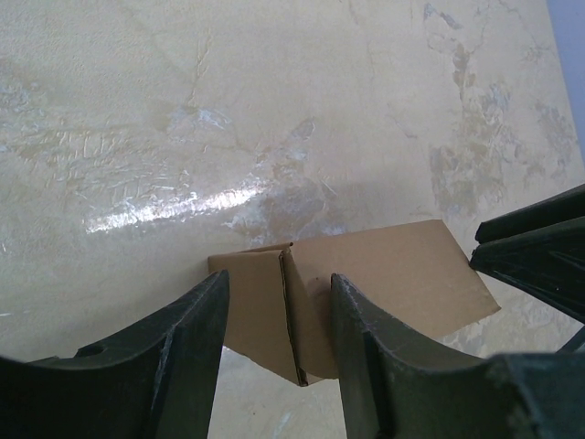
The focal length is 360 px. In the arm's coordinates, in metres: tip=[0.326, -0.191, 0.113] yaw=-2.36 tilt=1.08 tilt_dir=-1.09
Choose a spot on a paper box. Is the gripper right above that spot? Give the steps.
Paper box: at (411, 269)
Spot straight below the gripper: (262, 281)
Offset right in the image ~ 0.071 m
Offset up in the image ~ 0.007 m
Image right, in the arm's axes = (cos(yaw), sin(yaw)) = (cos(-2.36), sin(-2.36)) = (-0.710, -0.704)
Image up, in the arm's axes = (-sin(yaw), cos(yaw)) = (0.704, -0.710)
Move = offset right * image right + offset up * image up = 0.071 * (-0.710, -0.704) + 0.007 * (0.704, -0.710) = (-0.045, -0.055) m
New position = tip + move = (0.326, -0.191) + (-0.045, -0.055) = (0.281, -0.246) m
Length of the move = sqrt((-0.045)**2 + (-0.055)**2) = 0.071 m
Lined up (within 0.02 m)? 0.071 >= 0.02, so no
